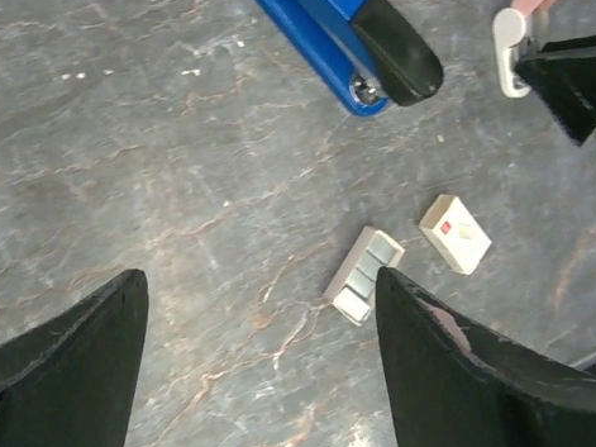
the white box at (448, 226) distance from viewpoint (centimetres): 38
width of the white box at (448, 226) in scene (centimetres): 3
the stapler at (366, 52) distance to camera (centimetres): 29
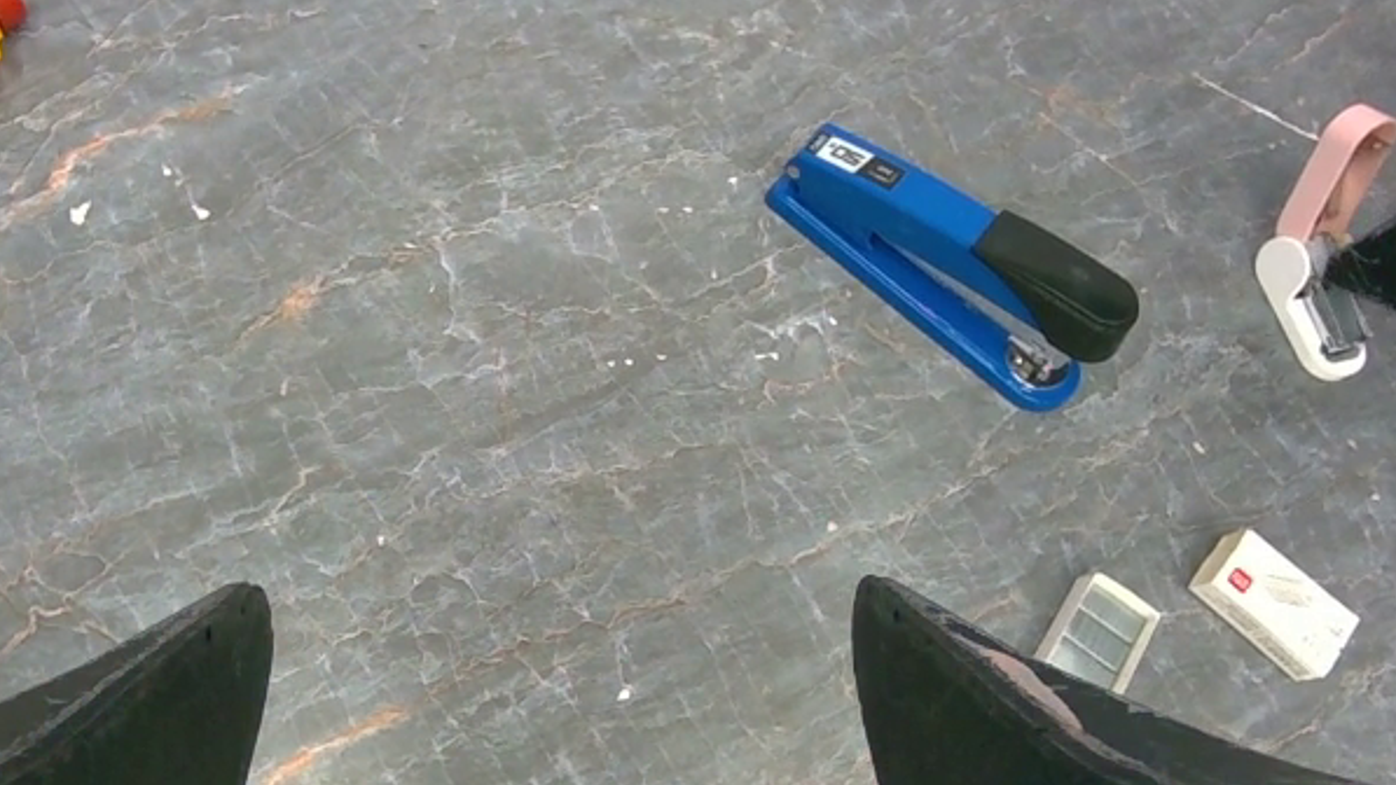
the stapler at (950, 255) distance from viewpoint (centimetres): 39
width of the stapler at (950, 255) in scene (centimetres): 5
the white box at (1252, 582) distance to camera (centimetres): 39
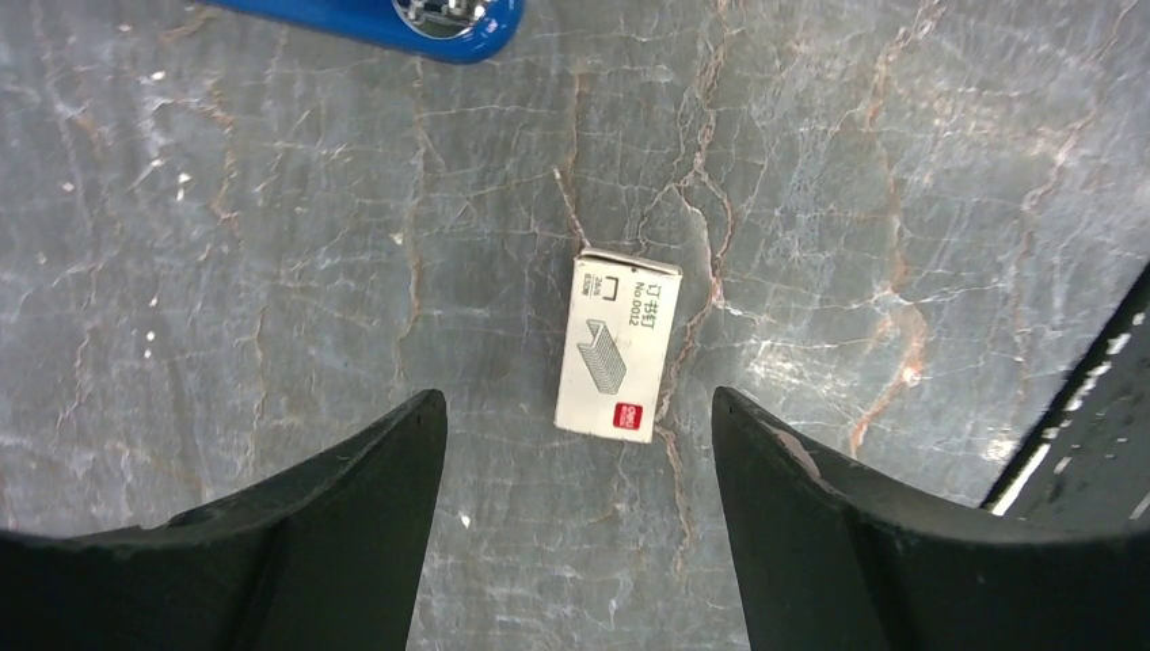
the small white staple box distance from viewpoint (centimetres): 17
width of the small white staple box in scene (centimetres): 3
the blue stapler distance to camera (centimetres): 16
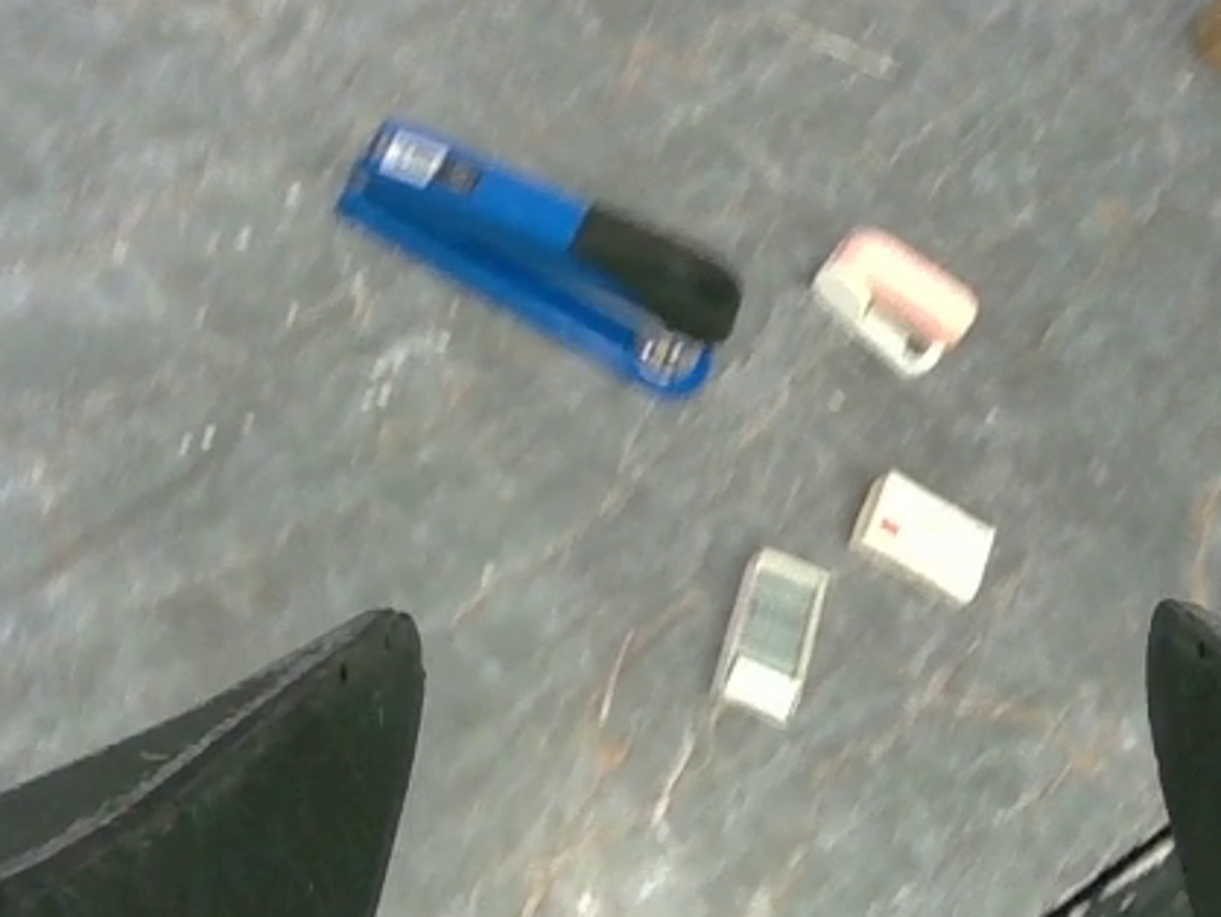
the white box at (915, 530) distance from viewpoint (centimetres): 51
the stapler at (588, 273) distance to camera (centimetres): 45
